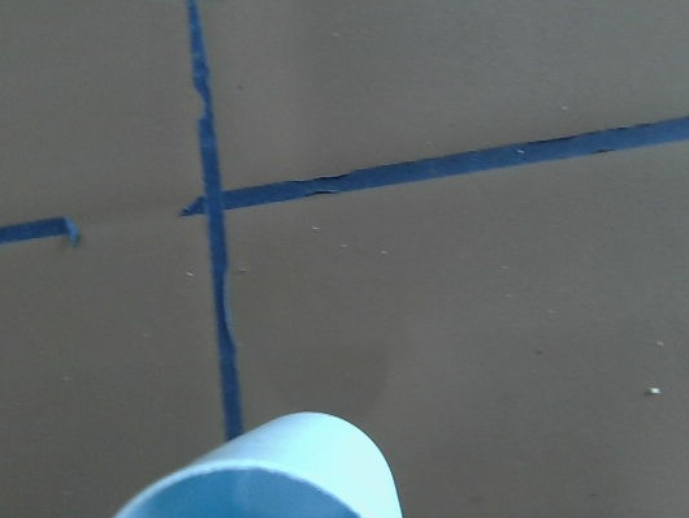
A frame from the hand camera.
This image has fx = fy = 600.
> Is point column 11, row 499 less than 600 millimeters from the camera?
yes
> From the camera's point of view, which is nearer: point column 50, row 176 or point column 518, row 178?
point column 518, row 178
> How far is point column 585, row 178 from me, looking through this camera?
269 millimeters
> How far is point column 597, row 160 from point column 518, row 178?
35 millimeters
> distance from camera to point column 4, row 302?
342 millimeters
